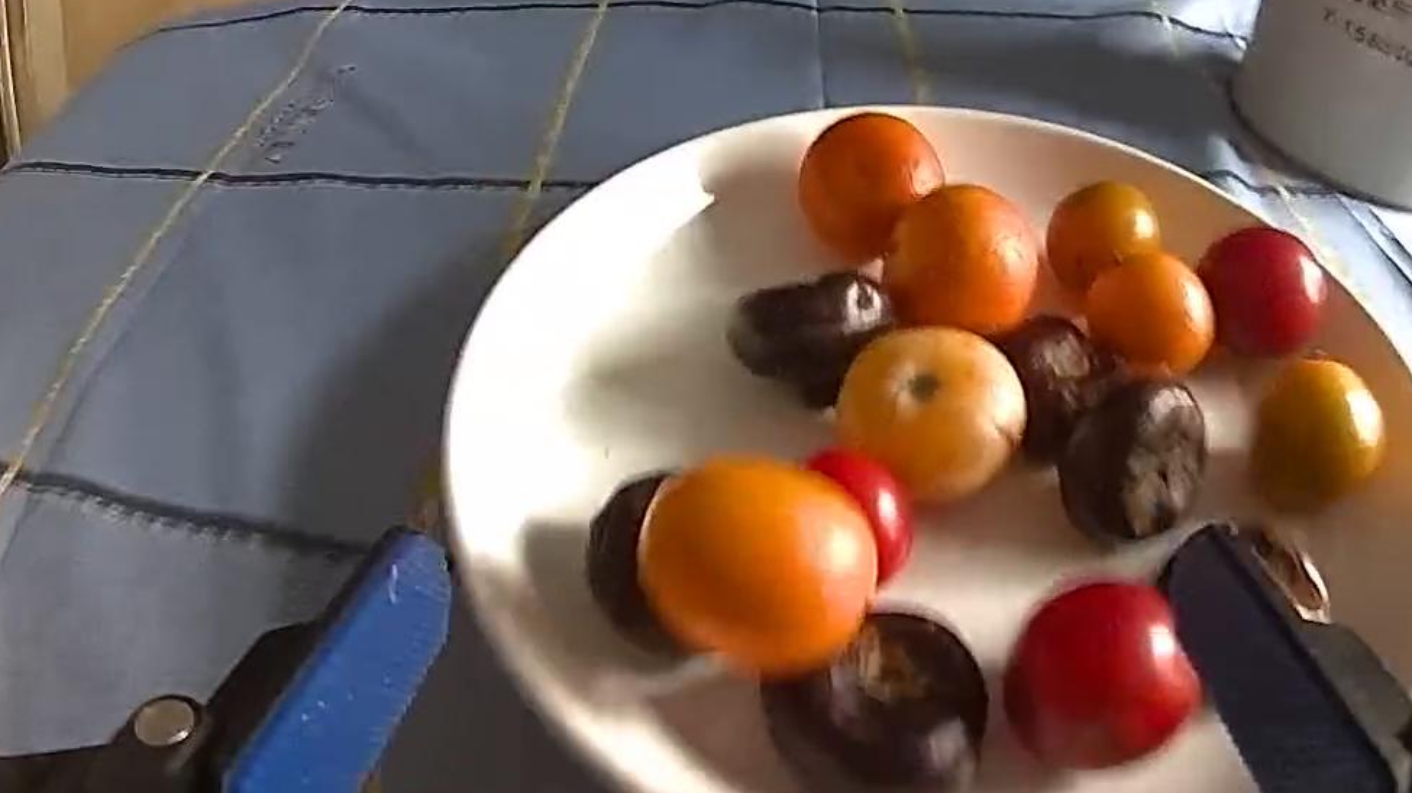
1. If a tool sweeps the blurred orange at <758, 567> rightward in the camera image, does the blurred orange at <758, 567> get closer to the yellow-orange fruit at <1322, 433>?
yes
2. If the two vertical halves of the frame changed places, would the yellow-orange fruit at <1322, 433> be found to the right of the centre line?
no
